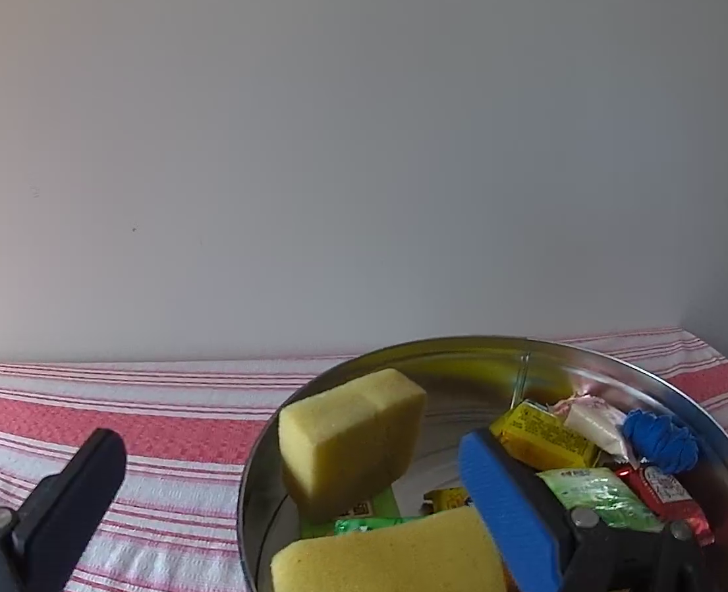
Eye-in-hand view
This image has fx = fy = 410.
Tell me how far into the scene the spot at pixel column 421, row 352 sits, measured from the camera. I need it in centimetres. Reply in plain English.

That's 26.5 centimetres.

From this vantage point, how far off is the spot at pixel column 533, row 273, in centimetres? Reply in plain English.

It's 38.8 centimetres away.

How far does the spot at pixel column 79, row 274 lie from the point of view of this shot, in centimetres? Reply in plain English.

The camera is 33.5 centimetres from the spot at pixel column 79, row 274.

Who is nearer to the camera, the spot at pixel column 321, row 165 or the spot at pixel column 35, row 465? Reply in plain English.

Should be the spot at pixel column 35, row 465.

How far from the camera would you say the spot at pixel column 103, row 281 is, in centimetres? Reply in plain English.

It's roughly 34.1 centimetres from the lens.

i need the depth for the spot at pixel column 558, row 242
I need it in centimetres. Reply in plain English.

It's roughly 38.0 centimetres from the lens.

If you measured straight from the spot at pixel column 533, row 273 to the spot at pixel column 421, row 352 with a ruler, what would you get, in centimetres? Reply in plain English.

Best guess: 19.3 centimetres.

